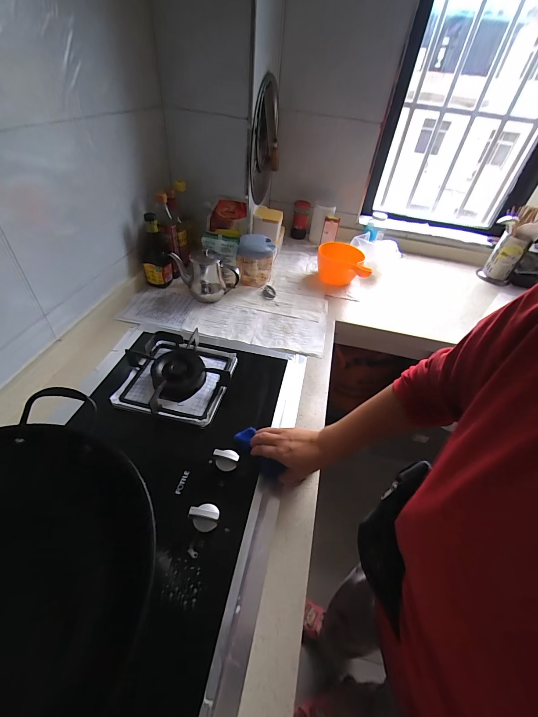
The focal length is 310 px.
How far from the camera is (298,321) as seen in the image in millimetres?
882

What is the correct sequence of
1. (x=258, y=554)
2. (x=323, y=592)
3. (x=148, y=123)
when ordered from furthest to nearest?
1. (x=323, y=592)
2. (x=148, y=123)
3. (x=258, y=554)

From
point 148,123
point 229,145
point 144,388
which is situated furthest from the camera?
point 229,145

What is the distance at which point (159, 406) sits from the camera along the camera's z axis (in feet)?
2.010

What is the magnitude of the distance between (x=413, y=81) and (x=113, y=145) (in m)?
1.063

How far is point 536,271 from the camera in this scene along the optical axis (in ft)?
3.915

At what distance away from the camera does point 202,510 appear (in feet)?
1.513

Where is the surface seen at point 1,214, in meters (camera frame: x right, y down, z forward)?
(-0.438, -0.235, 0.505)

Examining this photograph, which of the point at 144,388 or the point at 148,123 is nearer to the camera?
the point at 144,388

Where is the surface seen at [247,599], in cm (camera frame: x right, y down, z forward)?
(-3.0, 32.8, 42.1)

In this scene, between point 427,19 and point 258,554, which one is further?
point 427,19

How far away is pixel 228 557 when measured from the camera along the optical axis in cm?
45.3

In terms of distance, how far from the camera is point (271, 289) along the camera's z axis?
96.6 cm

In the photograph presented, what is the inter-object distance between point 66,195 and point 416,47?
3.771 feet

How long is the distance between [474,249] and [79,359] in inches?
57.89

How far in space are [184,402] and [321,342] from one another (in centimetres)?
39.1

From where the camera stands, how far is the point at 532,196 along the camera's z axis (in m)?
1.282

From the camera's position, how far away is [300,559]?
46.3cm

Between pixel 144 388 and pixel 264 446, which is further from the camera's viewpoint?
pixel 144 388

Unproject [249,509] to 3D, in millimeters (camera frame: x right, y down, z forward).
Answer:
(-31, 245, 500)

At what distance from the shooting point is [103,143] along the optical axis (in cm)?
68.2

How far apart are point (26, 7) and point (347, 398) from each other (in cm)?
138.8

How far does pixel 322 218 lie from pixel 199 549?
3.806 feet
